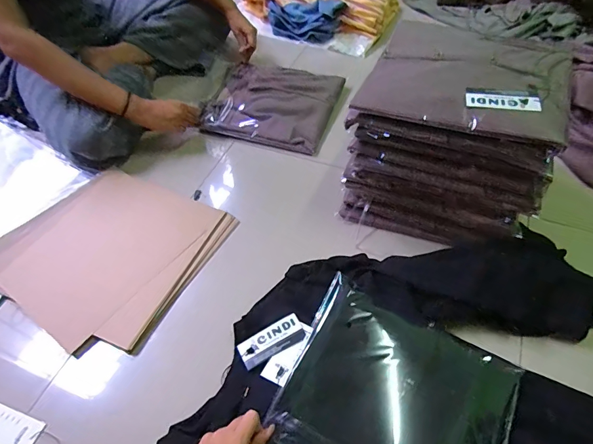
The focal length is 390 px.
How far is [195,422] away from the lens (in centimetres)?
48.1

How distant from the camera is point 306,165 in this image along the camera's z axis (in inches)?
30.24

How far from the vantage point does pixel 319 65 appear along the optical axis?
0.989 metres

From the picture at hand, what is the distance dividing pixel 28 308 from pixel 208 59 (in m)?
0.669

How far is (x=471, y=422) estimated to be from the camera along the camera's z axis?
45.8 centimetres

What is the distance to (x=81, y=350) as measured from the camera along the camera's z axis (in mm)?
563

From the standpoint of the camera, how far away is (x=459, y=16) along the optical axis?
1124 millimetres

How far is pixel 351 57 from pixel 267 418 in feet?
2.921

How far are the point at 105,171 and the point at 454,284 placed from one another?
0.650 m

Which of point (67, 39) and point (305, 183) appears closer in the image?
point (305, 183)

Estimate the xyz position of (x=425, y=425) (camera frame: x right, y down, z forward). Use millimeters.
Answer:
(156, 247, 459)

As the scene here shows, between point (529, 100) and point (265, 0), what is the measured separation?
865 millimetres

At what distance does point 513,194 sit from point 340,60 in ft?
2.093

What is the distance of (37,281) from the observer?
62.1 centimetres

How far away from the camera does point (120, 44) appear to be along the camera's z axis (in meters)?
0.910

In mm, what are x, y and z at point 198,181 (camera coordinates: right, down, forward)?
(-186, -79, 756)

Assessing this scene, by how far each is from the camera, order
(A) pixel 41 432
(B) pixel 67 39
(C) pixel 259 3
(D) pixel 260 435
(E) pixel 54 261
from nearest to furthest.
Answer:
(D) pixel 260 435 → (A) pixel 41 432 → (E) pixel 54 261 → (B) pixel 67 39 → (C) pixel 259 3

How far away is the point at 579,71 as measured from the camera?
761 mm

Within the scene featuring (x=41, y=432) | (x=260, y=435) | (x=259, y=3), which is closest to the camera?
(x=260, y=435)

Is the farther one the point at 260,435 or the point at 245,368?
the point at 245,368

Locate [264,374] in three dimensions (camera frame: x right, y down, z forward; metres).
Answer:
(-0.040, 0.197, 0.503)

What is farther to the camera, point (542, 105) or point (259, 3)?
point (259, 3)

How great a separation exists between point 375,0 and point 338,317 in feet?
3.062
